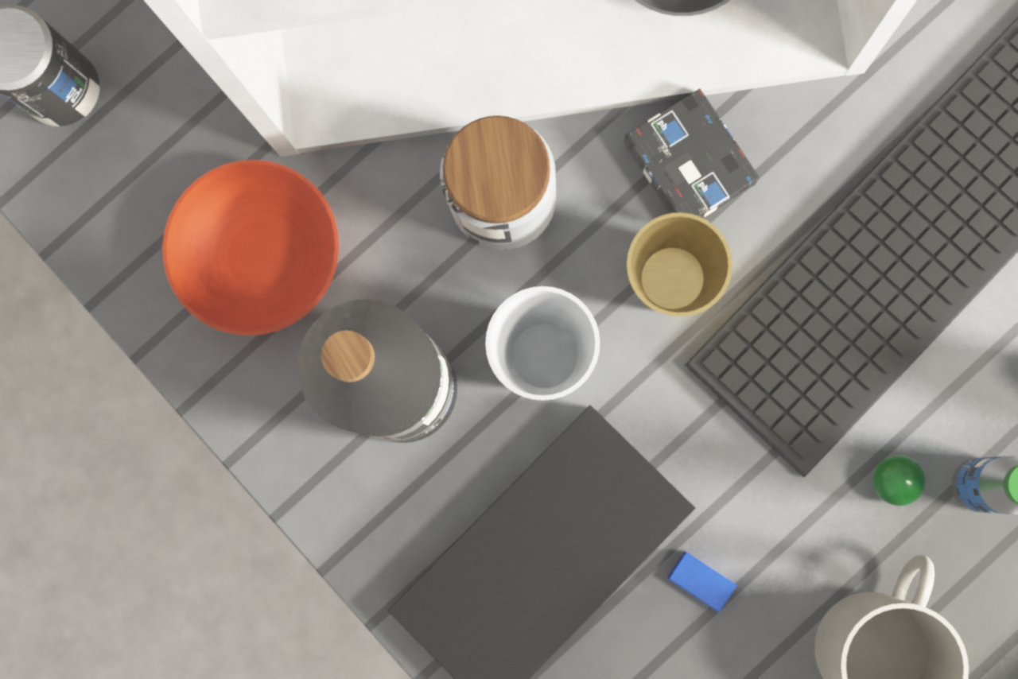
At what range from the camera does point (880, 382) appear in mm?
1159

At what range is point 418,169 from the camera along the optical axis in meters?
1.205

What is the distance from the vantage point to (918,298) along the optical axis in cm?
116.2

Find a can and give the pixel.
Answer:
(44, 69)

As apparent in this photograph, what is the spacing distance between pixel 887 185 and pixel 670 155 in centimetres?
17.6

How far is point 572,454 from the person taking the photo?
1142mm

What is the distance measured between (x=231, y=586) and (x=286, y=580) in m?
0.078

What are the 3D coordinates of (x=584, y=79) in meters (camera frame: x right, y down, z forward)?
(0.061, -0.212, 1.191)

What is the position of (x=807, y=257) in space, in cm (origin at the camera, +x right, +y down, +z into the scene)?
(23.9, -6.6, 116.8)

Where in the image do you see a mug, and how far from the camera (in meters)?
(890, 634), 1.149 meters

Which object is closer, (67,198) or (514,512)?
(514,512)

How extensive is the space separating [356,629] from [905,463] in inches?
43.22

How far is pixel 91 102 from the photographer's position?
3.960 ft

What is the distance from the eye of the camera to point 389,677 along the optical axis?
6.688ft

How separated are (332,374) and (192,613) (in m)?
1.282

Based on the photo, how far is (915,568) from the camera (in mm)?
1108

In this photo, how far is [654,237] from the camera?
1145mm
